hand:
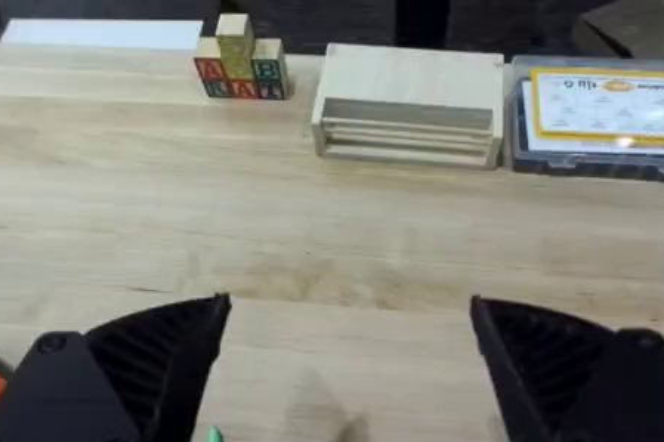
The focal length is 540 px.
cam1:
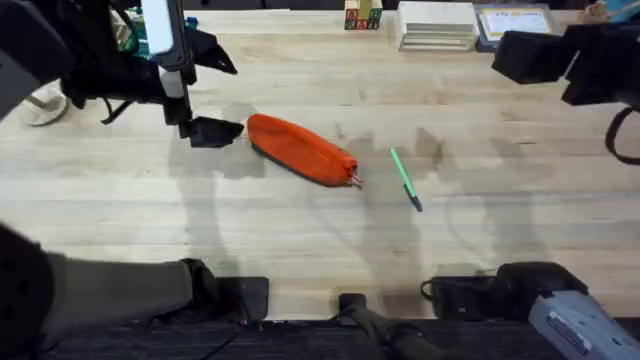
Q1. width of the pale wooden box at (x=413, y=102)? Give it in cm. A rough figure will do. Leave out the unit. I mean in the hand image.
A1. 12

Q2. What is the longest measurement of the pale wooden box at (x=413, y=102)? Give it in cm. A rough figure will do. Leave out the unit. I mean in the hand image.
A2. 18

